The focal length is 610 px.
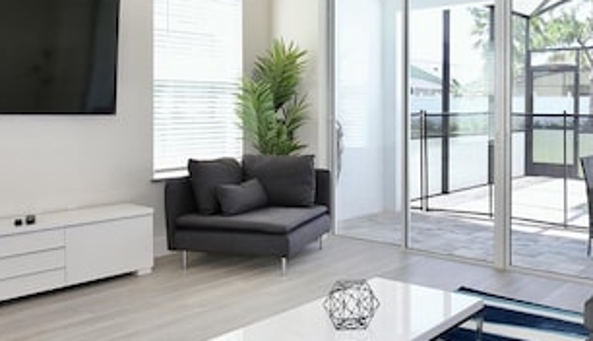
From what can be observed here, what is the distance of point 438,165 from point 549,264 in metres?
1.33

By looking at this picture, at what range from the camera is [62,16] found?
5039 mm

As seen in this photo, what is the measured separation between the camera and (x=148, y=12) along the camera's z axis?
18.4ft

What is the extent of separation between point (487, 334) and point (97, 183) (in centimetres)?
344

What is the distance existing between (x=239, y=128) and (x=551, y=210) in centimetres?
315

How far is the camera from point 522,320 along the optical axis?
3437 millimetres

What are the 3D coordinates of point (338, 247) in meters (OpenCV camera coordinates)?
(0.40, 0.71, 5.72)

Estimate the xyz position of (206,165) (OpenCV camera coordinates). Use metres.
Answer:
(-0.71, -0.04, 5.38)

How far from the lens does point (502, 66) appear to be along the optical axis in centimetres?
464

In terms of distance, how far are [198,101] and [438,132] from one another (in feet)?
7.50

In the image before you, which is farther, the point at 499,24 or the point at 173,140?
the point at 173,140

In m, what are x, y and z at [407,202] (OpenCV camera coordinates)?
(1.03, 0.30, 5.56)

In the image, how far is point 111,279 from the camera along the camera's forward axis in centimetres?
498

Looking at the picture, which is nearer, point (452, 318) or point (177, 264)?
point (452, 318)

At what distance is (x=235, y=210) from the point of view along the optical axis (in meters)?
5.17

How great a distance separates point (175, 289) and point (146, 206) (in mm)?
1282

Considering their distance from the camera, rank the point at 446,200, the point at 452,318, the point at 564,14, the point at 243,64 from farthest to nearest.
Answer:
the point at 243,64, the point at 446,200, the point at 564,14, the point at 452,318

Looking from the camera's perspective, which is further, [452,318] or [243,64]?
[243,64]

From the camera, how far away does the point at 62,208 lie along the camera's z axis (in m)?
5.18

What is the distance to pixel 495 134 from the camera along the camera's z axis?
4.74 m

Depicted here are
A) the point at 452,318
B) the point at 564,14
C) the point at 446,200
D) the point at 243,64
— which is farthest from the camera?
the point at 243,64

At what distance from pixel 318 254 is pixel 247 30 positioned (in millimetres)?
2415

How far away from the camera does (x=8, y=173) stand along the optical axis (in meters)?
4.92
